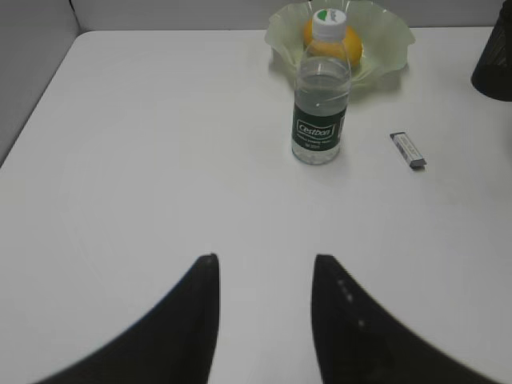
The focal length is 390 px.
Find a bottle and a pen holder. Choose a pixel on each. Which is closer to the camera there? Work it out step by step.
Bottle: pixel (322, 82), depth ≈ 39.2 cm
Pen holder: pixel (491, 78), depth ≈ 54.5 cm
Depths: 39.2 < 54.5
Answer: bottle
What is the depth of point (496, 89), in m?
0.547
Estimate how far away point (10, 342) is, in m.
0.338
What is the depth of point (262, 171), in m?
0.467
